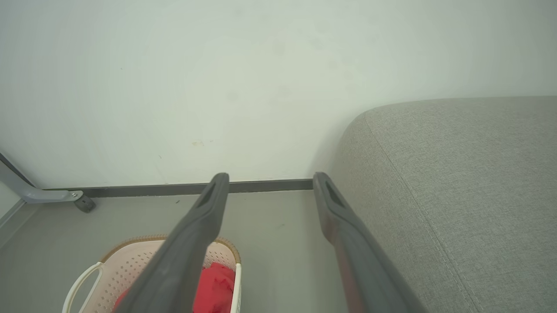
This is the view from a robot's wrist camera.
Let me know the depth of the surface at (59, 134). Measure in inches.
22.3 inches
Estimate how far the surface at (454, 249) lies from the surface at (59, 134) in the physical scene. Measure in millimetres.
895 millimetres
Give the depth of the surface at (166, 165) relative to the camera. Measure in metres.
0.641 metres
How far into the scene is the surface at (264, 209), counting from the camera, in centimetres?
65.5 centimetres
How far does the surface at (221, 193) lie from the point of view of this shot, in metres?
0.095 metres
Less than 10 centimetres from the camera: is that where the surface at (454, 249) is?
No
